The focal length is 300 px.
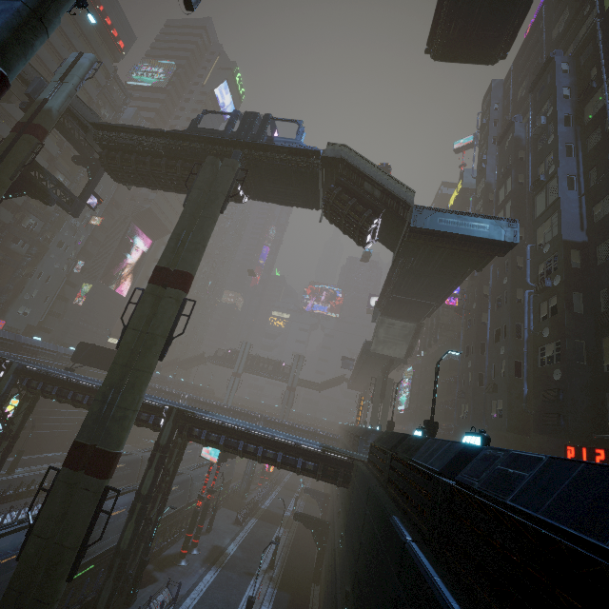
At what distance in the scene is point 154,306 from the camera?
16.0 m

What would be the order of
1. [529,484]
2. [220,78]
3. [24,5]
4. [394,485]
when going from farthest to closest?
[220,78]
[394,485]
[24,5]
[529,484]

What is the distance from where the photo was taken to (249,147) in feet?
70.1

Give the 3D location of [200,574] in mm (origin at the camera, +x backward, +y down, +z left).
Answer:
(-24562, 21761, 8405)

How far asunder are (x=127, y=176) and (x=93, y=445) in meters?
20.6

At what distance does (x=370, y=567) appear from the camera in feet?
30.4

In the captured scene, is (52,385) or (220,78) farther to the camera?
(220,78)

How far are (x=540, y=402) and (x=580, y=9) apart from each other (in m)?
33.9

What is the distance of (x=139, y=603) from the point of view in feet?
64.7

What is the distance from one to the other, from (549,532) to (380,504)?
718 cm

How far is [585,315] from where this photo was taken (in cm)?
1756

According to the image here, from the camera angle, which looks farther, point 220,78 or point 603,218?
point 220,78

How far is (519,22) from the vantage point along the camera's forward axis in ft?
68.4

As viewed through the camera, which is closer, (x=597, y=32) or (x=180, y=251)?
(x=180, y=251)

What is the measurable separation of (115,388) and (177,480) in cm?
2416

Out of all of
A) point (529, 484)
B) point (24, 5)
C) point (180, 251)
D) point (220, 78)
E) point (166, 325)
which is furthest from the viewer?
point (220, 78)

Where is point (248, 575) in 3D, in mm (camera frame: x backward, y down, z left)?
(-26266, 23352, 4802)

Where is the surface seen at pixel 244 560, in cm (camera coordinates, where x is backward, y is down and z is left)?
(-2838, 2390, 563)

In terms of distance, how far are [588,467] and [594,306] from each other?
19535 mm

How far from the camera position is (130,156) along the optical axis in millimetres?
23609

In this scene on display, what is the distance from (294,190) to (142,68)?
78972mm

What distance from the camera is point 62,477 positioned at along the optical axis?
43.2 ft

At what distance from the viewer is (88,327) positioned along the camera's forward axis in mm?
58281
